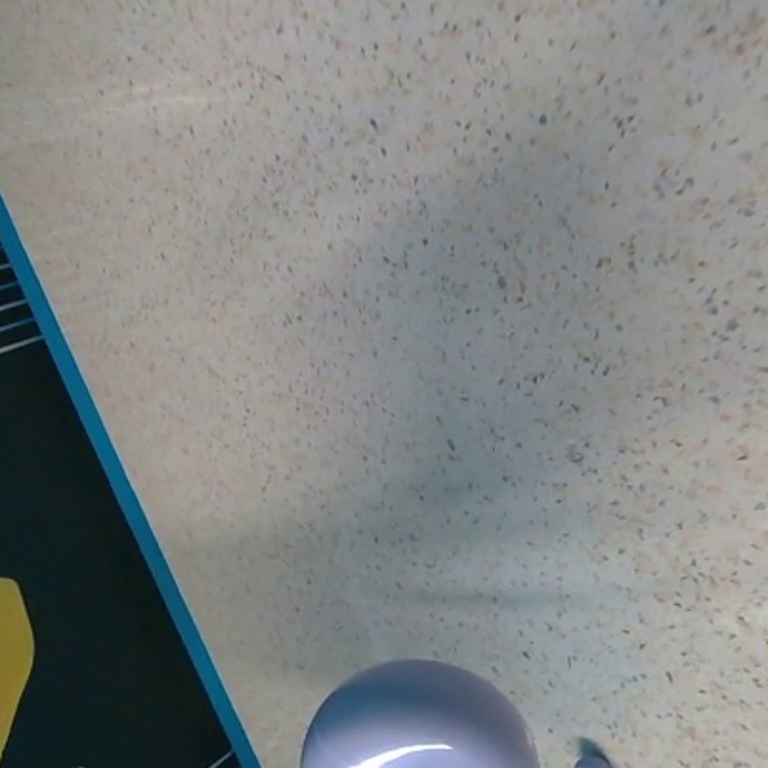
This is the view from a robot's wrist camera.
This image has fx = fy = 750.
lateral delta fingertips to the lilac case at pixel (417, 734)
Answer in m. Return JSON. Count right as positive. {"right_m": 0.004}
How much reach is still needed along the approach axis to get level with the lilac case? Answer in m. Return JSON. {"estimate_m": 0.026}
